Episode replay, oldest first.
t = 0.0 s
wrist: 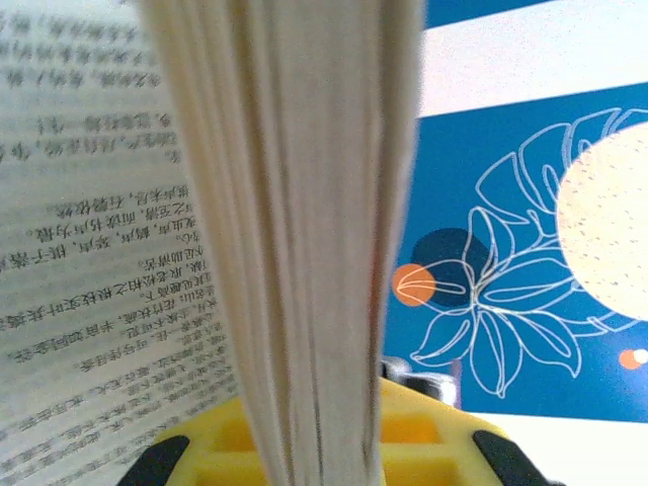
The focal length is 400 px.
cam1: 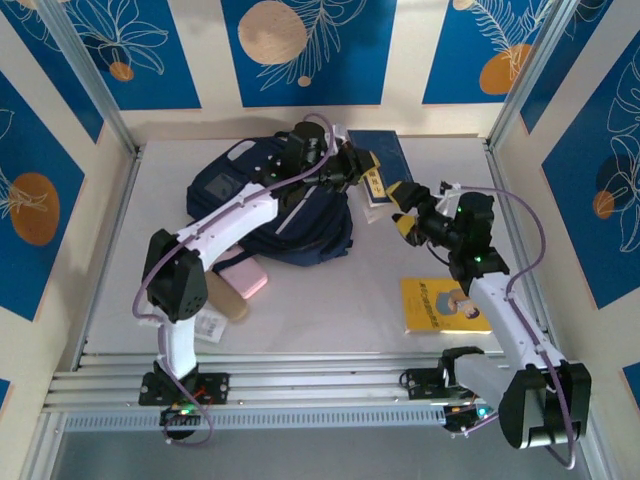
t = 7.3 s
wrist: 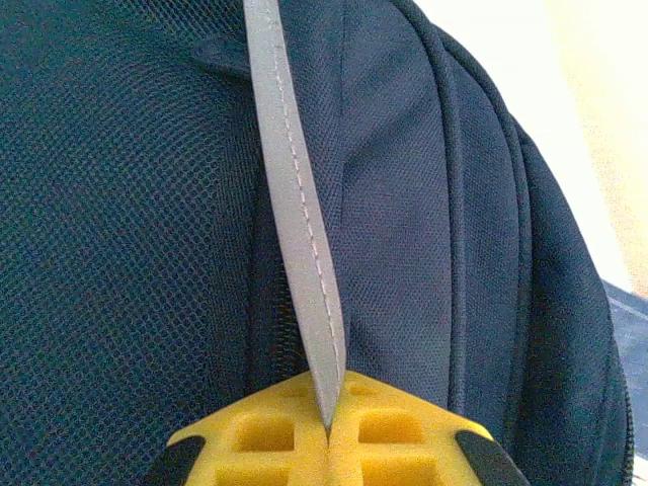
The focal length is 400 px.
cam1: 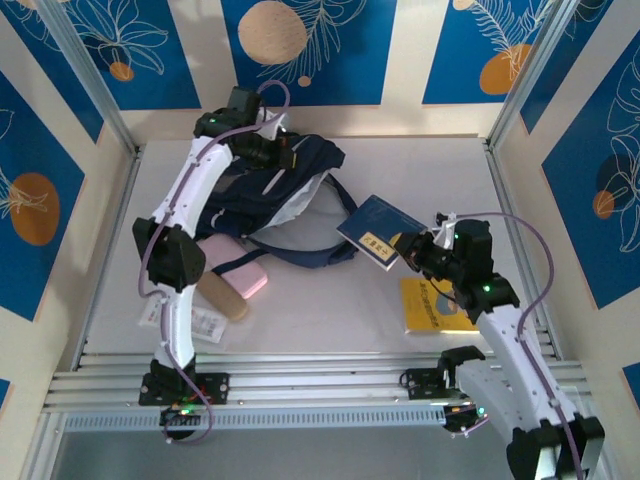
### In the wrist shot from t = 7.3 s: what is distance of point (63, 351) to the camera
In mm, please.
94 millimetres

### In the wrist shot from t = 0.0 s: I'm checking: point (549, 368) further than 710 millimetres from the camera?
nope

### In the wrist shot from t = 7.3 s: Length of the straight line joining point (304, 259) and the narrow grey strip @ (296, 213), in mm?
9 millimetres

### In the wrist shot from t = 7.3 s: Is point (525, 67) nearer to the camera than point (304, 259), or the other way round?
point (304, 259)

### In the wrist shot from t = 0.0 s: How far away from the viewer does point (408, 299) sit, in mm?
573 millimetres

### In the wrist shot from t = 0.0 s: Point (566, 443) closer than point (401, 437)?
nope

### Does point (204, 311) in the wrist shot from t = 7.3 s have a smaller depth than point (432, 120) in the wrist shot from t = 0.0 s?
yep

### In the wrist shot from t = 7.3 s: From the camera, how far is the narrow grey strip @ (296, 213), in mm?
76 millimetres

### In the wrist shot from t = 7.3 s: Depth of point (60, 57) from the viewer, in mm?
110 millimetres

